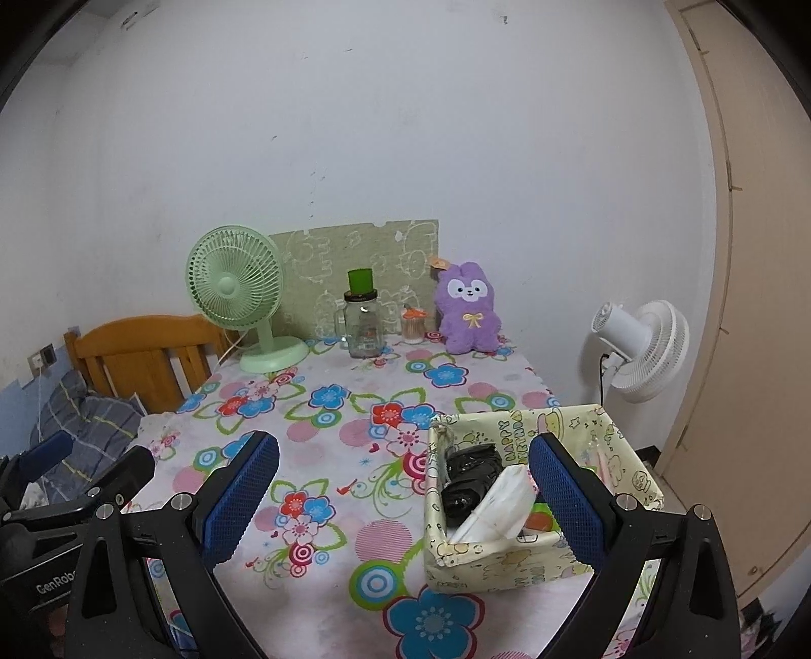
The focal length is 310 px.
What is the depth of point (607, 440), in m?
0.259
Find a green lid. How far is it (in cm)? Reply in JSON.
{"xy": [361, 284], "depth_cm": 62.6}
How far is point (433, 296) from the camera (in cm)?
71.5
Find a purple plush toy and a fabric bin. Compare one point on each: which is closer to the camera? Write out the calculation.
Purple plush toy: pixel (463, 296), depth ≈ 66.7 cm
Fabric bin: pixel (505, 563), depth ≈ 17.5 cm
Depths: 17.5 < 66.7
Answer: fabric bin
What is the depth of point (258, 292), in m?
0.539
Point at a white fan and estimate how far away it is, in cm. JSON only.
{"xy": [649, 341], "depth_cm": 60.5}
